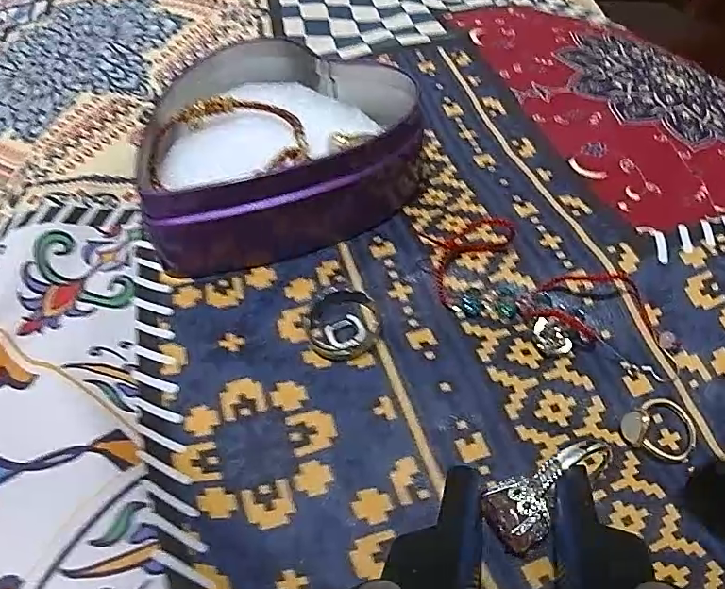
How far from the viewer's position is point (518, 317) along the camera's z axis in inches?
6.33

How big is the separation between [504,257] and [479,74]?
120mm

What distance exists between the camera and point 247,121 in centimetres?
20.8

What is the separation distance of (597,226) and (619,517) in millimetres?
98

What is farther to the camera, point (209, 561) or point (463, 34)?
point (463, 34)

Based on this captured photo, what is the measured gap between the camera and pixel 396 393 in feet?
0.489

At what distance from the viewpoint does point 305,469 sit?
0.136m

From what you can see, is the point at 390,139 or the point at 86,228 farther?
the point at 86,228

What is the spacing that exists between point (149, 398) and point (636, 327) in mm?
139

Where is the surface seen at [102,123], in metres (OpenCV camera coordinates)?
(-0.118, -0.074, 0.230)

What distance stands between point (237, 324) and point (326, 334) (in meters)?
0.028

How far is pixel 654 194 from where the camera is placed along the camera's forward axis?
0.623 ft

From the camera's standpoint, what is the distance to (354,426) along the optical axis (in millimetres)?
144

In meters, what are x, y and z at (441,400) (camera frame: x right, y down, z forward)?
(0.020, 0.027, 0.146)

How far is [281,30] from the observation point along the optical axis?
0.279 metres

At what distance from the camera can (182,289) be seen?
0.183m

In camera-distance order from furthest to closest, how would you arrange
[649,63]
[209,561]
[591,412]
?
[649,63]
[591,412]
[209,561]

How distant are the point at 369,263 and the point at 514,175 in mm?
66

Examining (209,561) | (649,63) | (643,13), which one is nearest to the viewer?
(209,561)

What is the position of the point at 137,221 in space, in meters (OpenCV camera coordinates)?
(-0.085, -0.028, 0.205)

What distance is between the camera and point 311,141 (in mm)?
196

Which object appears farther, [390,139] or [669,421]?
[390,139]

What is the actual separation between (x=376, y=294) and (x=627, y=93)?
0.163m
